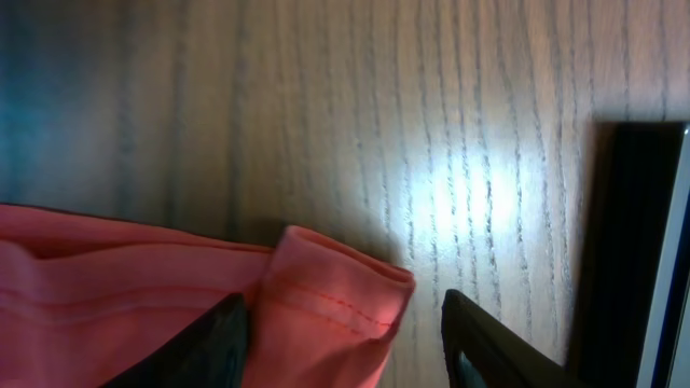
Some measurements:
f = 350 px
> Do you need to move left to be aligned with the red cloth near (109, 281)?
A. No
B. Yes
B
